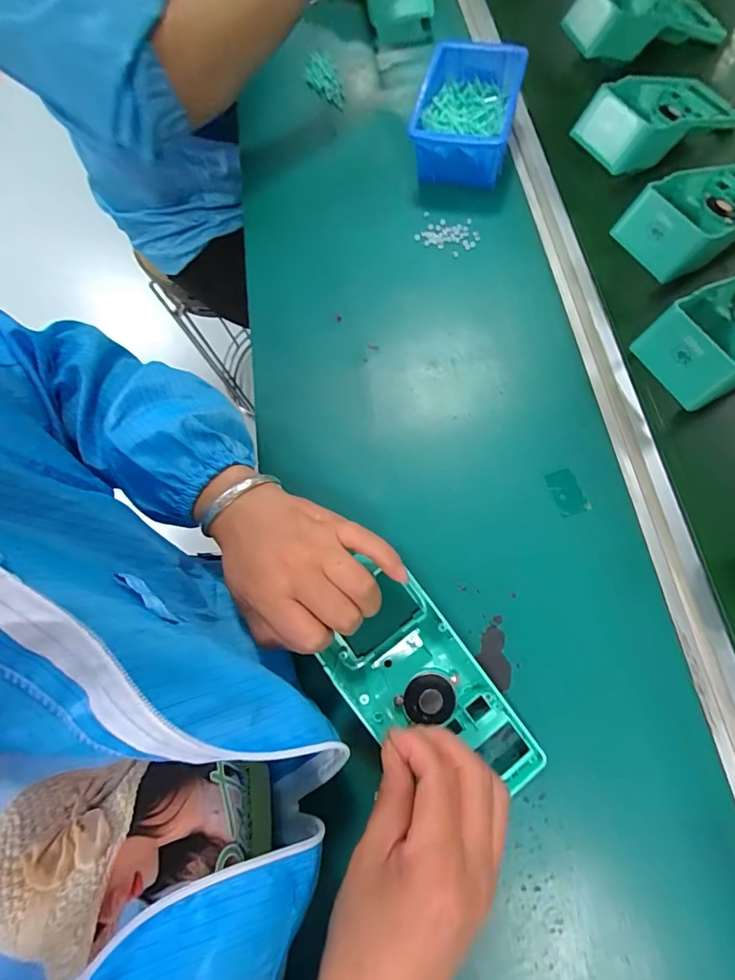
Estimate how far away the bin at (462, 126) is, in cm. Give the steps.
Edge pixels: (481, 43), (446, 184)
Actual span ~ 15.7 cm
Apparent span = sqrt((481 - 446)**2 + (184 - 43)**2) = 145 px
Focal length ~ 440 px
Depth = focal length * actual span / apparent span = 440 * 15.7 / 145 = 47.6 cm
